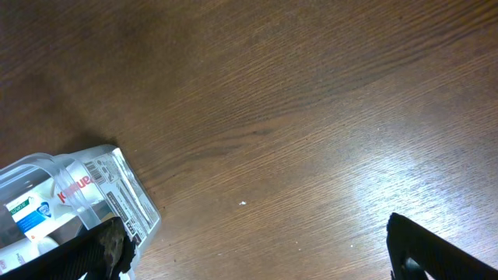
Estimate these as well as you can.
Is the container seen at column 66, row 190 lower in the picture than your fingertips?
no
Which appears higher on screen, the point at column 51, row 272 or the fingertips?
the fingertips
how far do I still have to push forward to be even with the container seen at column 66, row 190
about 0.081 meters
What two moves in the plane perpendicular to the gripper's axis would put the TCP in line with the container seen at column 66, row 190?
left 0.135 meters and down 0.042 meters
